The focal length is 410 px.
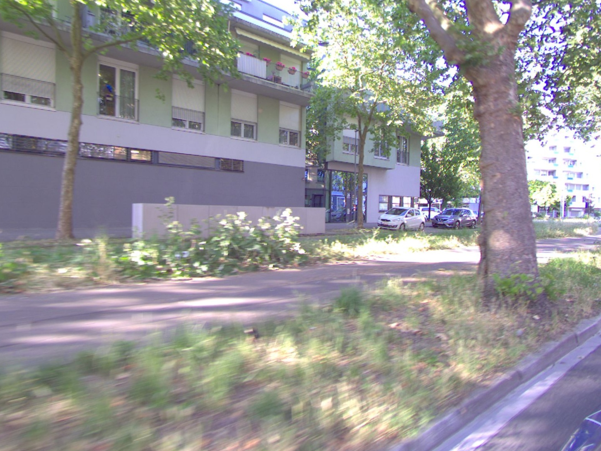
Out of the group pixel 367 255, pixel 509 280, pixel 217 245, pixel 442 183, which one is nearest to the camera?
pixel 509 280

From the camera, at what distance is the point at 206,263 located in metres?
7.52

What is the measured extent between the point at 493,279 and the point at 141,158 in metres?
20.1

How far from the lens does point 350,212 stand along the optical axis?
3168cm

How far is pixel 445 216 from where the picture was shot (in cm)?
3070

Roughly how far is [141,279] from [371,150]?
1070 inches

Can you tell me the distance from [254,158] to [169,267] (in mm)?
18405

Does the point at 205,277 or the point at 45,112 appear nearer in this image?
the point at 205,277

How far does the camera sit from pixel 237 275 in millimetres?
7050

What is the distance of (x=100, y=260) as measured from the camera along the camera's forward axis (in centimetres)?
623

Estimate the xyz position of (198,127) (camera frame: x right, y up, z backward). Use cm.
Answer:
(-566, 518, -2221)

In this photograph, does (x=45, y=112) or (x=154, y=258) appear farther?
(x=45, y=112)

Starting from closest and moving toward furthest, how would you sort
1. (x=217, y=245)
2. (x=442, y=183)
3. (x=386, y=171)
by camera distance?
(x=217, y=245), (x=386, y=171), (x=442, y=183)

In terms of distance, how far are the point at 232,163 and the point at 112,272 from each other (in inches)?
709

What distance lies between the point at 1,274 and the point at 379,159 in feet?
96.1

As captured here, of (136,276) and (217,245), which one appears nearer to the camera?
(136,276)

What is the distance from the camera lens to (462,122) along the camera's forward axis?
33805 mm

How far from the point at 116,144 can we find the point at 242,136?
7.67 m

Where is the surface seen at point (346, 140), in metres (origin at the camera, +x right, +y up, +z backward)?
(3.26, 5.85, -29.63)

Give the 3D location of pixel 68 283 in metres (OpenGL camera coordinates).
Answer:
(-3.32, -0.80, -5.67)

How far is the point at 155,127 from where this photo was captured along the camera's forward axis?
20268 millimetres

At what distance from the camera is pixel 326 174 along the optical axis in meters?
29.9

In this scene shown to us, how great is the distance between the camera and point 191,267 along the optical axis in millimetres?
7147
